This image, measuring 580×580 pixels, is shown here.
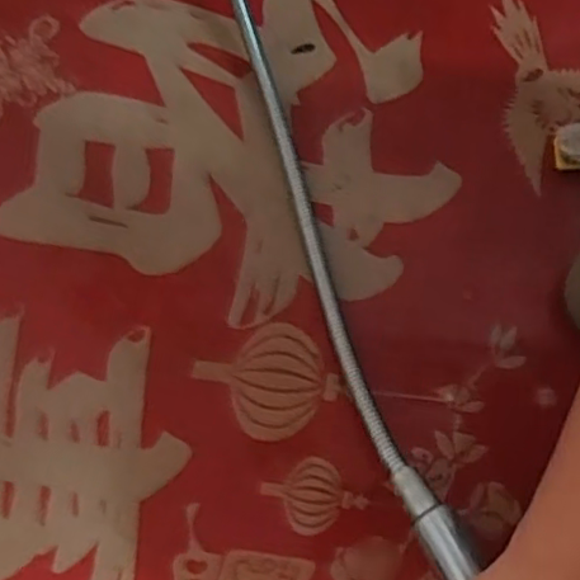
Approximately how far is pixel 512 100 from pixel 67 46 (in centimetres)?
37.6

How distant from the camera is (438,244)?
562mm

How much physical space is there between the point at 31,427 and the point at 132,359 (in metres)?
0.080

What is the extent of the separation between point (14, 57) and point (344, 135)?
0.283 m

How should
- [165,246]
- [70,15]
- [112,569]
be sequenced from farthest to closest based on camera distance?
[70,15]
[165,246]
[112,569]

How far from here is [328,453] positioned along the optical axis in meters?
0.513

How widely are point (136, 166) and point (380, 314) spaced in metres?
0.225

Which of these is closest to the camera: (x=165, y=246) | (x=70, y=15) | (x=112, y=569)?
(x=112, y=569)

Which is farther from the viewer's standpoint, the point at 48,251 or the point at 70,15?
the point at 70,15

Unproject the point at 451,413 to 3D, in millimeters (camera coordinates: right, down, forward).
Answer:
(114, 87, 515)

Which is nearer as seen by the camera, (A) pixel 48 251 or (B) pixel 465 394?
(B) pixel 465 394

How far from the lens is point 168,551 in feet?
1.622

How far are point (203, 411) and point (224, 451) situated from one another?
0.031 m

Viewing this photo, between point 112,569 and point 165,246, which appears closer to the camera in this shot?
point 112,569

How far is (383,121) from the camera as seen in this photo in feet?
1.951

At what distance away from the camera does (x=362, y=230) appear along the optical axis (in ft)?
1.844

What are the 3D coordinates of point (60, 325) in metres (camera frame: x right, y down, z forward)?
(-0.163, 0.025, 0.554)

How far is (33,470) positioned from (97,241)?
0.168 metres

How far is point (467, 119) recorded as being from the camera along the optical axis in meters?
0.596

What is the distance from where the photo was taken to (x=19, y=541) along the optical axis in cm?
50.8

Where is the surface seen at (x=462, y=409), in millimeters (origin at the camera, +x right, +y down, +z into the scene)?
(122, 84, 515)

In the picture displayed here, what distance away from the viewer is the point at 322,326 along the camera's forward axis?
1.771 feet

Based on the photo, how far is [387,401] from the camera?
0.519 m
